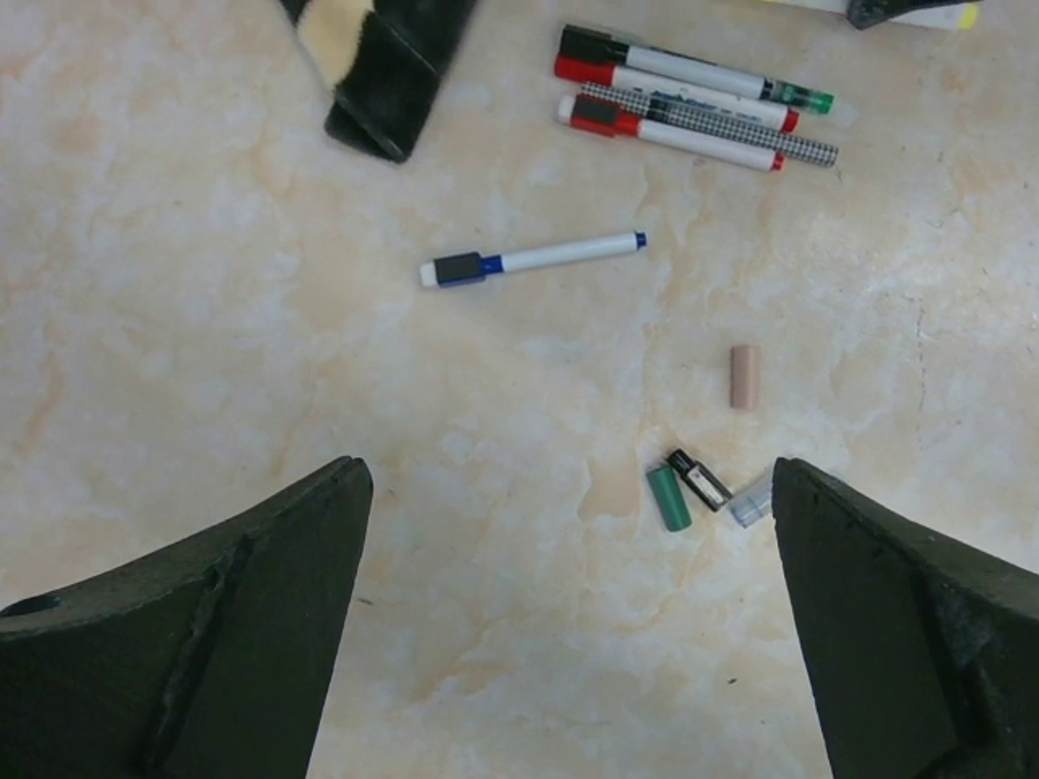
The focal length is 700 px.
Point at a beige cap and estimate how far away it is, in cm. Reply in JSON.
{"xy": [745, 356], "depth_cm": 33.4}
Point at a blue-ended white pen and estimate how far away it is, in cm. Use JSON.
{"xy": [458, 268], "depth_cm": 34.1}
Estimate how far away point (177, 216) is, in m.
0.36
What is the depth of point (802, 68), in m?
0.35
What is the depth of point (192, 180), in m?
0.37
